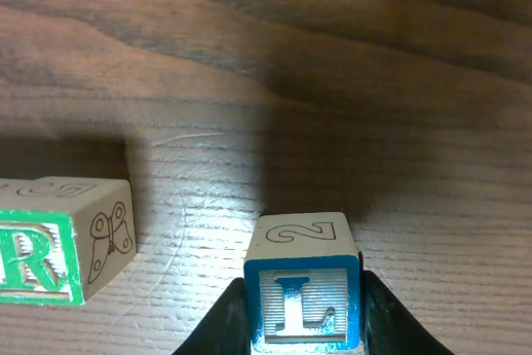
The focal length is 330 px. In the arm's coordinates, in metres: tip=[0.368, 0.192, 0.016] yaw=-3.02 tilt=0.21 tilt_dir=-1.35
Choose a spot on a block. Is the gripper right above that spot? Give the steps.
Block: pixel (301, 268)
Where the gripper would land: (295, 306)
Gap right in the picture ≈ 0.002 m
Gap up in the picture ≈ 0.014 m
Picture right, in the arm's axes = (cos(yaw), sin(yaw)) = (cos(-3.02), sin(-3.02)) = (-0.993, -0.121)
Picture up, in the arm's axes = (-sin(yaw), cos(yaw)) = (0.121, -0.993)
Move = gap right · picture right + gap up · picture up = 0.002 · (-0.993, -0.121) + 0.014 · (0.121, -0.993) = (0.000, -0.014) m
Goal = tip + move = (0.368, 0.192) + (0.000, -0.014) = (0.368, 0.178) m
Length of the move = √(0.000² + (-0.014)²) = 0.014 m
Lined up (within 0.02 m)? 0.014 < 0.02, so yes
